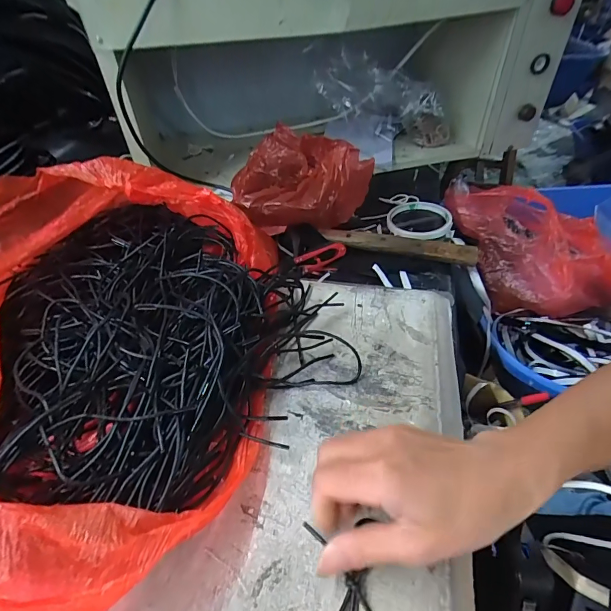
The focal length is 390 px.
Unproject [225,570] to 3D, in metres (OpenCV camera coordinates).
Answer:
(-0.048, 0.160, 0.235)

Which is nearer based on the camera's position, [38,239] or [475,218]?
[38,239]

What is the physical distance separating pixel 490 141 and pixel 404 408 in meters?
0.554

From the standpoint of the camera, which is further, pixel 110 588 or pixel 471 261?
pixel 471 261

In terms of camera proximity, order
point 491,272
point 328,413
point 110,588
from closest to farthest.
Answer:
1. point 110,588
2. point 328,413
3. point 491,272

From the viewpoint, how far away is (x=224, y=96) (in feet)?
2.351

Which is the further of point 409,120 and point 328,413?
point 409,120

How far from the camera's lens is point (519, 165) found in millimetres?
1903

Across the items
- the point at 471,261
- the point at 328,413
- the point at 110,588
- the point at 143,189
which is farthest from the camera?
the point at 471,261

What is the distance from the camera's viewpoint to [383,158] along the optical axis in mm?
699

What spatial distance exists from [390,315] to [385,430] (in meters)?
0.165

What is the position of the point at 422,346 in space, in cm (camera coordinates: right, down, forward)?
(10.6, 3.7, 35.5)

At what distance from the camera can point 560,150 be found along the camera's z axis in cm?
200.0

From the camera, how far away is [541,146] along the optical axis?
203.6cm

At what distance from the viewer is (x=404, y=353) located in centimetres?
34.8

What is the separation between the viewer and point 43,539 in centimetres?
18.8

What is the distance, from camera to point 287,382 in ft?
1.072

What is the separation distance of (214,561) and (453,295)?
13.55 inches

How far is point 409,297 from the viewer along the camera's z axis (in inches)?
15.72

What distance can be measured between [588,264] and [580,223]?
0.070 m

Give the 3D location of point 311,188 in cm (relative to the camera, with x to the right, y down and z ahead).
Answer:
(0.7, -14.5, 48.6)

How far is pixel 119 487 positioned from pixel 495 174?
2069 millimetres

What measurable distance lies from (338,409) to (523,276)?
452 mm
